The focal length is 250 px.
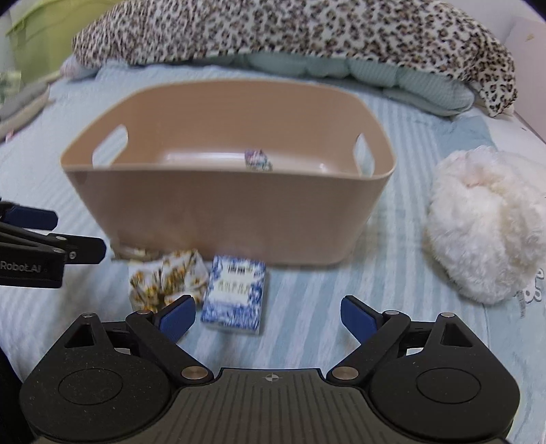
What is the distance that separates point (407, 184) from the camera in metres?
0.33

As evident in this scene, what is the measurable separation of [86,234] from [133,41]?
2.473 feet

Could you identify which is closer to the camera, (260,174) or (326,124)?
(260,174)

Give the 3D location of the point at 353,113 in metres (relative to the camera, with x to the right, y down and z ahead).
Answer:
(0.092, -0.145, 0.256)

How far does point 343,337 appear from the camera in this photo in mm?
199

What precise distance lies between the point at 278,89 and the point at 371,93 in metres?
0.46

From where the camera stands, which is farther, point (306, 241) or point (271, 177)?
point (306, 241)

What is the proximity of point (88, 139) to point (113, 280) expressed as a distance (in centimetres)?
15.0

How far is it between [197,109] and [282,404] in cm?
34.1

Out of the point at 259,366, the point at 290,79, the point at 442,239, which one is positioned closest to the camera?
the point at 259,366

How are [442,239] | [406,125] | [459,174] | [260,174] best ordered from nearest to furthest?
[260,174]
[442,239]
[459,174]
[406,125]

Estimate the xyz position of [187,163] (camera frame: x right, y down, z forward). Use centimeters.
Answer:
(-12.0, -10.7, 33.4)

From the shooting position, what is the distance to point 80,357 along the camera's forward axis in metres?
0.05

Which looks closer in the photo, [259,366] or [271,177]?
[271,177]

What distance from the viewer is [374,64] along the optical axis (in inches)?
20.05

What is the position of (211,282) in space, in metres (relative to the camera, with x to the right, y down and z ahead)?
(-0.050, 0.034, 0.202)

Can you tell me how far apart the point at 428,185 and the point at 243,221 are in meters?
0.31

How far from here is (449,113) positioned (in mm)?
536

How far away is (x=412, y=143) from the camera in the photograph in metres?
0.42

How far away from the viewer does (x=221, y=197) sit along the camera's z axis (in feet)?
0.54

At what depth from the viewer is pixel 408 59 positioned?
1.446 ft

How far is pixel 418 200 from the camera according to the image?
0.31 meters

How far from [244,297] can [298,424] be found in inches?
6.24
